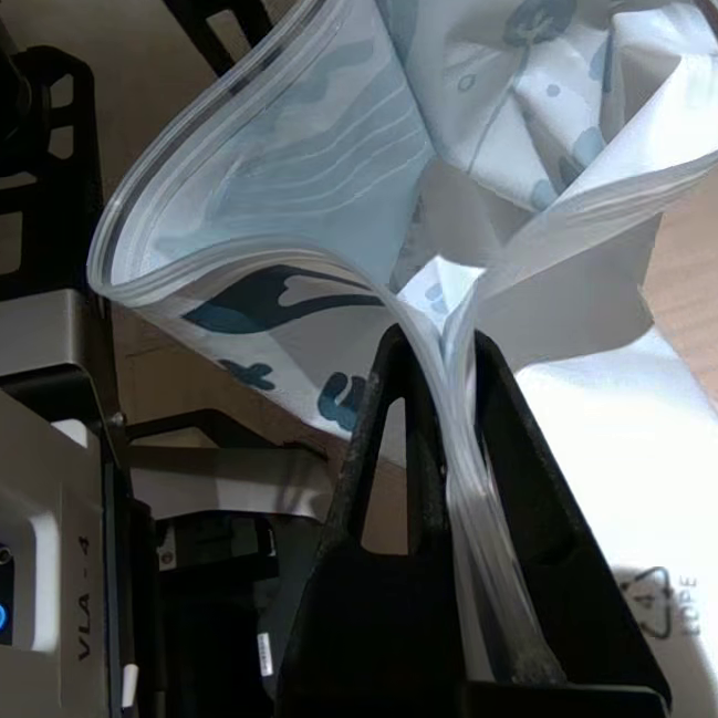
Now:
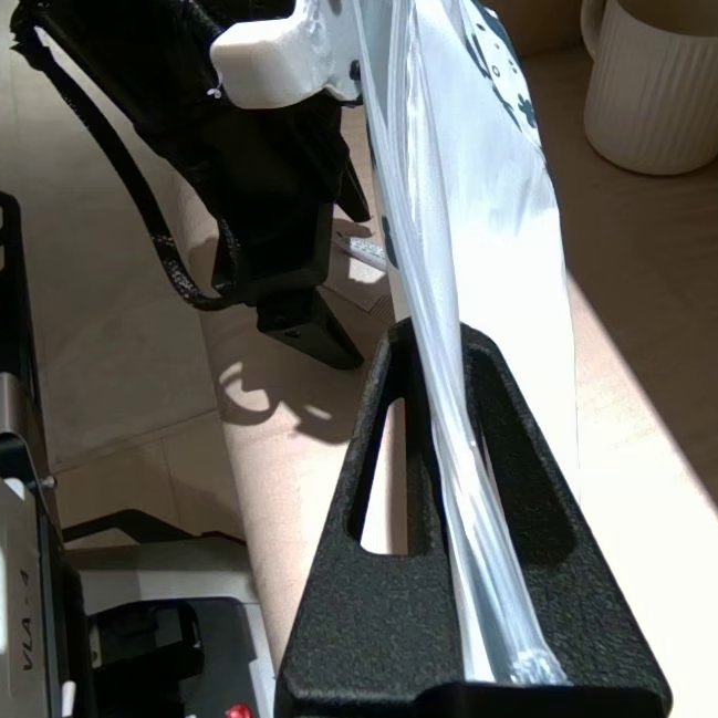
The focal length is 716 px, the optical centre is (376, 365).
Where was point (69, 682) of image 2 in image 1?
[131, 664]
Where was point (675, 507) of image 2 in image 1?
out of view
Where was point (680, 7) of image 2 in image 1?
out of view
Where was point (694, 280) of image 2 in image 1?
out of view
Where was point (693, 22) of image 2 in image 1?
out of view
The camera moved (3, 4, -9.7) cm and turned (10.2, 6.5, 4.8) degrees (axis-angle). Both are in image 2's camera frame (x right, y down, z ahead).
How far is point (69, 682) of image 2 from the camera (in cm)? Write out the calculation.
In image 1: (131, 664)
Lens distortion: small
Corrected for the turn = (131, 664) rotated by (-10.2, -6.5, -4.8) degrees = (41, 875)
Shift in y = 875 - 682 = 193 px
Pixels from centre = 875 - 365 = 510 px
Depth = (focal length * move down - pixels from centre * move ahead) / shift = (716 * 4 - 510 * (-9.7)) / 193 = (2864 - (-4947)) / 193 = 7811 / 193 = 40.5 cm
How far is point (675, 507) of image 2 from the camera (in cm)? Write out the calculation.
In image 1: out of view, so can't triangulate
Estimated depth ≈ 32.0 cm
